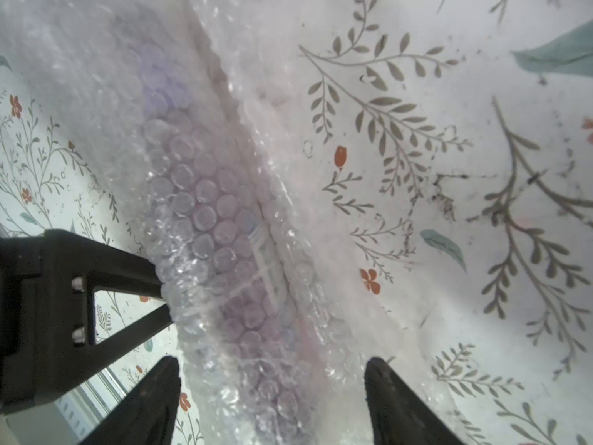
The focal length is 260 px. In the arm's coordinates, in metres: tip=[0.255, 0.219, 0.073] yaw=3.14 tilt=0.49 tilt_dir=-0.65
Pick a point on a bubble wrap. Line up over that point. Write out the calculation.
Bubble wrap: at (191, 219)
Spot straight below the gripper: (315, 301)
Gap right in the picture ≈ -0.049 m
Gap up in the picture ≈ 0.048 m
Picture right, in the arm's axes = (cos(yaw), sin(yaw)) = (cos(3.14), sin(3.14)) = (-1.000, 0.002)
Picture up, in the arm's axes = (-sin(yaw), cos(yaw)) = (-0.002, -1.000)
Move = gap right · picture right + gap up · picture up = -0.049 · (-1.000, 0.002) + 0.048 · (-0.002, -1.000) = (0.049, -0.048) m
New position = tip + move = (0.255, 0.219) + (0.049, -0.048) = (0.304, 0.171) m
Length of the move = √(0.049² + (-0.048)²) = 0.069 m
Lined up before moving (within 0.02 m)? 0.069 ≥ 0.02, so no
